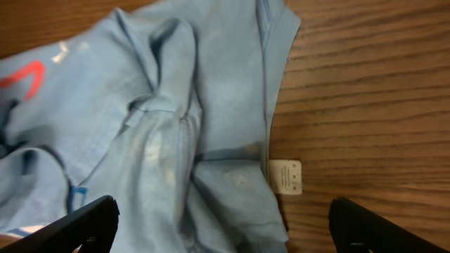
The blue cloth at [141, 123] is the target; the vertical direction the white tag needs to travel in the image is up.
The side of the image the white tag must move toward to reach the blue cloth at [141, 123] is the left.
